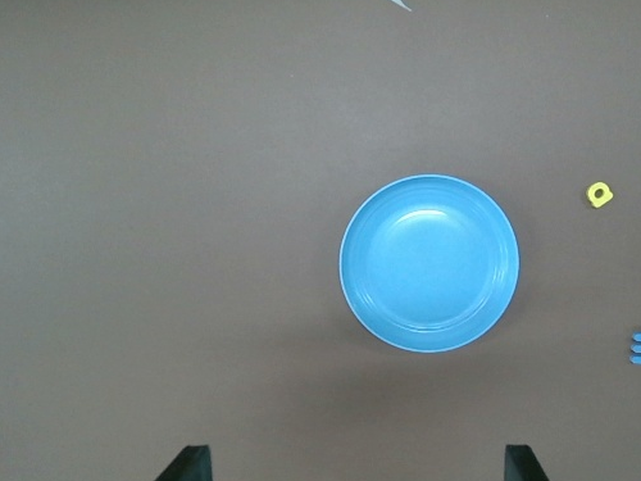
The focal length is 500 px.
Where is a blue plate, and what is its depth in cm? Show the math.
Position in the image: (428, 263)
Edge pixels: (339, 263), (519, 263)
Apparent span = 519 - 339 = 180 px
Real span: about 20.0 cm
Depth = focal length * real span / apparent span = 500 * 20.0 / 180 = 55.6 cm
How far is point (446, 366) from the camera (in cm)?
58.7
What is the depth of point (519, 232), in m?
0.568
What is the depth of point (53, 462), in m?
0.599
